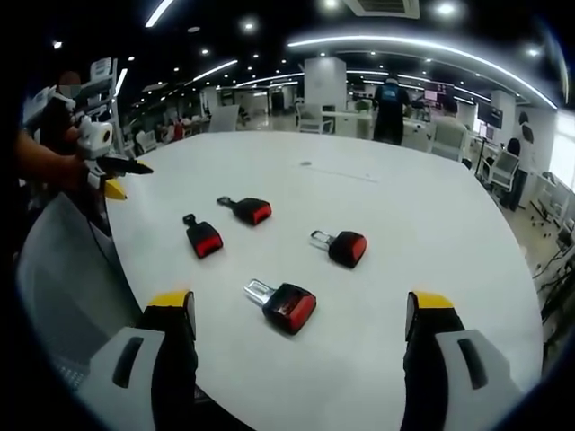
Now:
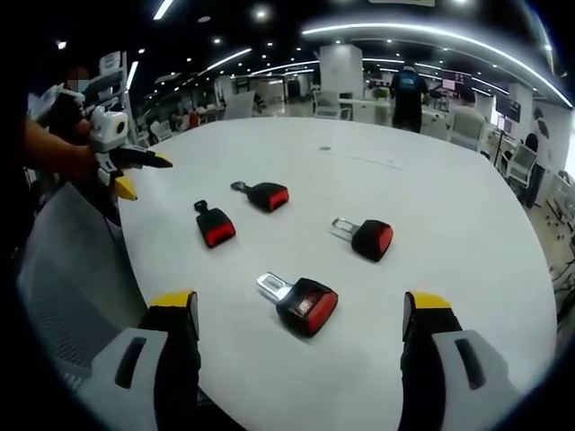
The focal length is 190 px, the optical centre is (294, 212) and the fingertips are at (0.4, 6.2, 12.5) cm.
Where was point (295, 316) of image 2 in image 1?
[279, 315]
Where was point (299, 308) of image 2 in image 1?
[283, 308]
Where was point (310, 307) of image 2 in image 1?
[292, 307]
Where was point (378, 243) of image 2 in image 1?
[352, 252]
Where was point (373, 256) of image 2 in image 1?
[348, 263]
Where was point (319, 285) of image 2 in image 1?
[299, 288]
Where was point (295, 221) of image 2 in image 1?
[277, 234]
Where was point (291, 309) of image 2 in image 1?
[275, 309]
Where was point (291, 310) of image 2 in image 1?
[275, 310]
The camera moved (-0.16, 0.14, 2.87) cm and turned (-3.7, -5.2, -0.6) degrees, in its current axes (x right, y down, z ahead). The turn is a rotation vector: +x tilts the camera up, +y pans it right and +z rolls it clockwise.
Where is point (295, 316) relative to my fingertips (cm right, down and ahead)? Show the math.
Same point in image 1: (279, 315)
Lens distortion: too large to triangulate
Estimated depth ≈ 15.8 cm
Right of the camera ≈ 0.1 cm
Down from the camera ≈ 9.7 cm
Offset = (right, down, depth) - fingertips = (0.1, 9.7, 15.8) - (0.4, 6.2, 12.5) = (-0.3, 3.5, 3.3) cm
Is that point where the fingertips would close? no
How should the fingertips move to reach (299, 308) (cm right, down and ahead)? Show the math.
Same point in image 1: (283, 308)
Lens distortion: too large to triangulate
Estimated depth ≈ 16.2 cm
Right of the camera ≈ 0.6 cm
Down from the camera ≈ 9.0 cm
Offset = (right, down, depth) - fingertips = (0.6, 9.0, 16.2) - (0.4, 6.2, 12.5) = (0.2, 2.8, 3.7) cm
Is that point where the fingertips would close? no
